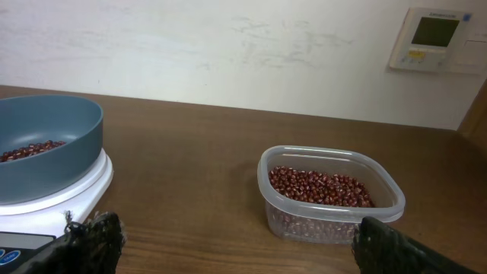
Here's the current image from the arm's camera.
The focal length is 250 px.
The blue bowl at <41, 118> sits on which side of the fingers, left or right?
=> Left
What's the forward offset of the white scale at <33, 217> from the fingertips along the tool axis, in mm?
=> 126mm
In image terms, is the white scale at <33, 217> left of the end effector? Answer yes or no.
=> Yes
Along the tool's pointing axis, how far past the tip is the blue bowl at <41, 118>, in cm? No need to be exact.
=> 24cm
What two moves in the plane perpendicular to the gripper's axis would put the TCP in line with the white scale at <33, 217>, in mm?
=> Left 221mm, down 114mm
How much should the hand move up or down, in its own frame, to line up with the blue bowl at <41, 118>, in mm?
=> Down 47mm
